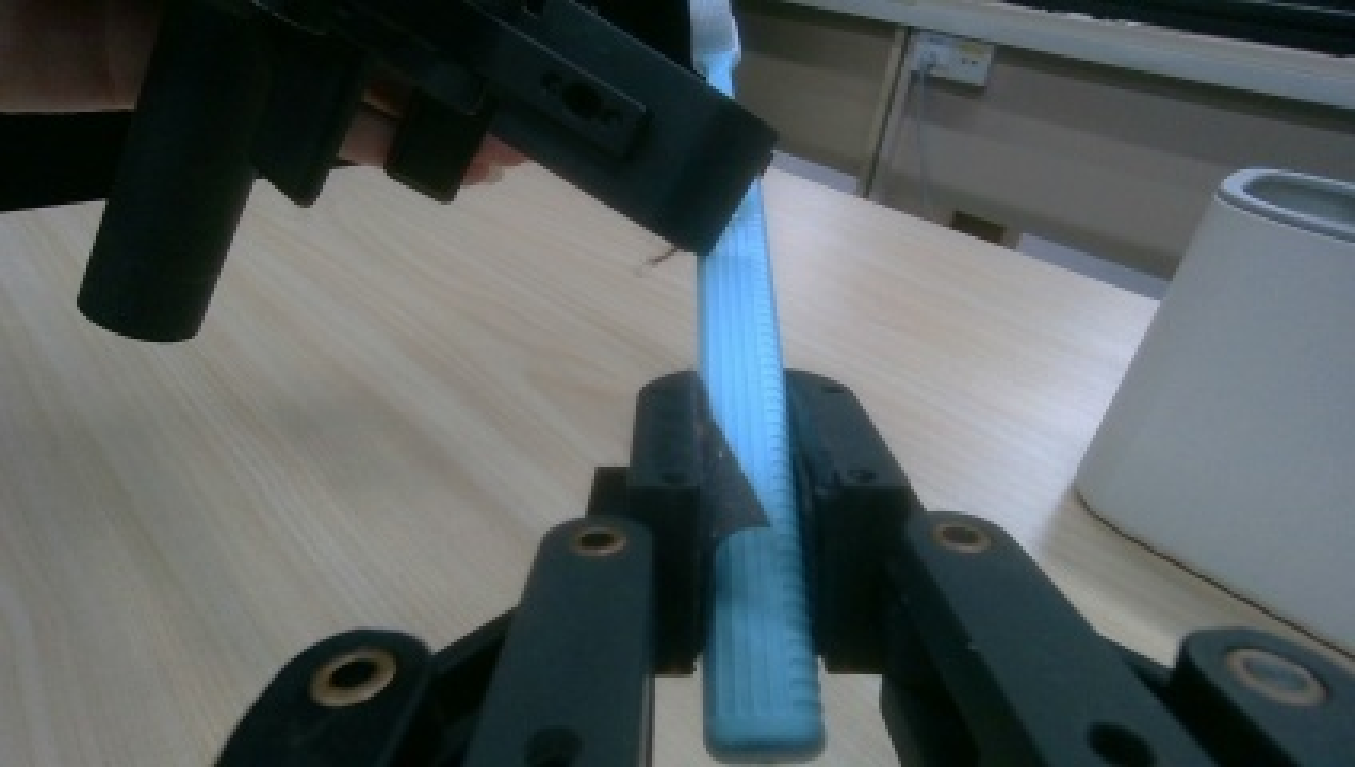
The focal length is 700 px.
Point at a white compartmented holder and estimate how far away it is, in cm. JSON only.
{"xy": [1215, 471], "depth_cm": 20.6}
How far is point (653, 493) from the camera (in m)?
0.072
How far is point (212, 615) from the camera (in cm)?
17.4
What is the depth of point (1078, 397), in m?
0.313
